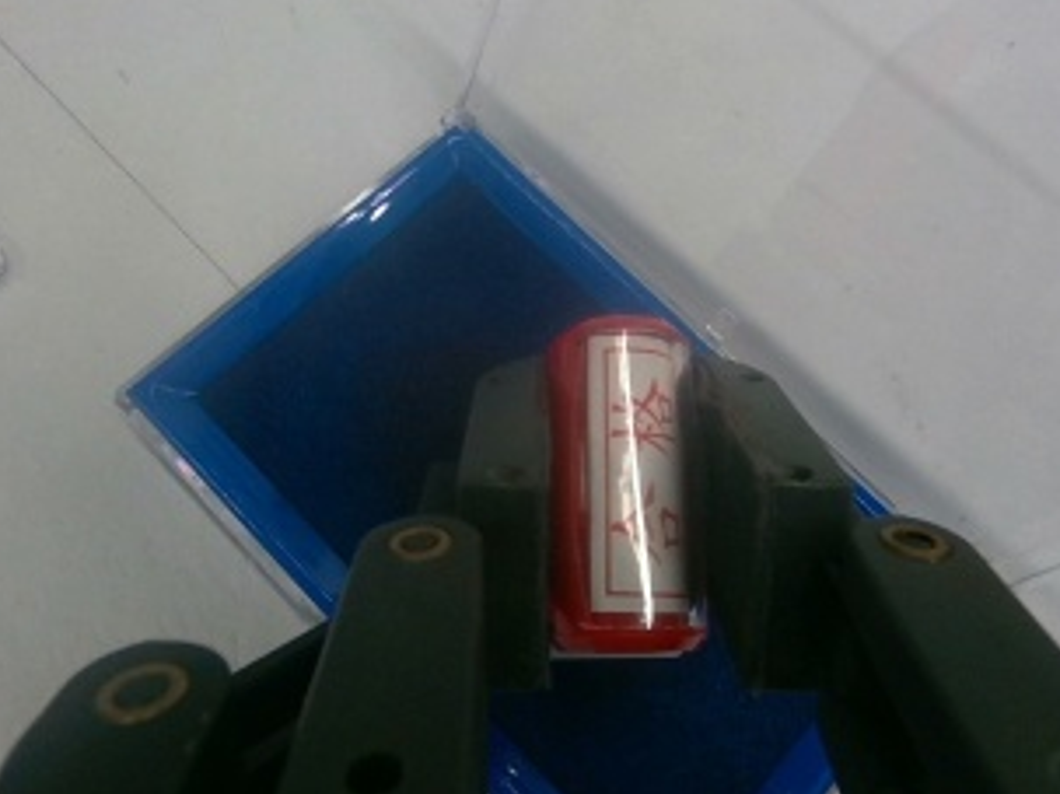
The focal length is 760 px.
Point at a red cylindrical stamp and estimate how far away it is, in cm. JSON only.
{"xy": [627, 613], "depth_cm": 8.7}
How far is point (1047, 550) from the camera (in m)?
0.155
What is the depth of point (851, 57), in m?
0.185
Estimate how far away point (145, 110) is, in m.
0.168
